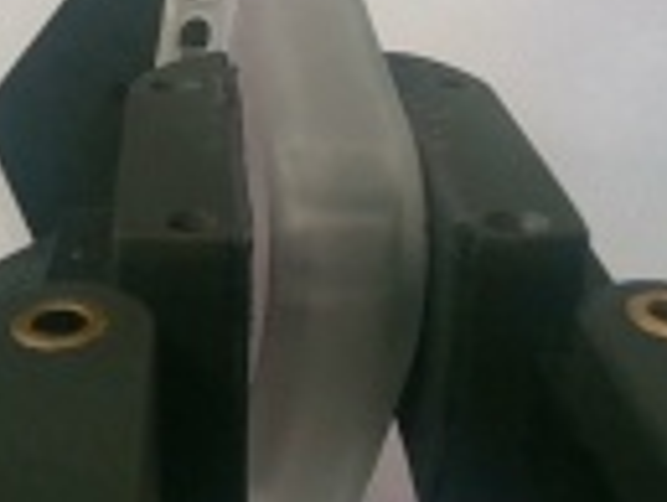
[request] what is distance of point (323, 90) to the camera
[centimetres] Digits only.
[reply] 9.6
[request] Tell me if point (493, 183) is nearer to the camera than 4 centimeters. True or false?
[reply] False
[request] Find the distance between point (343, 240) and point (323, 90). [centimetres] Digits only.
[reply] 1.7
[request] Which is more close to camera, point (648, 390) or point (447, 90)?
[reply] point (648, 390)
[request] the depth at point (18, 137) (centimetres)? Digits only.
[reply] 31.8
[request] Estimate the true distance between point (493, 183) and point (493, 385). [centimetres] Digits only.
[reply] 1.6
[request] Give me the range from the camera to point (343, 240). [centimetres] Digits only.
[reply] 8.5
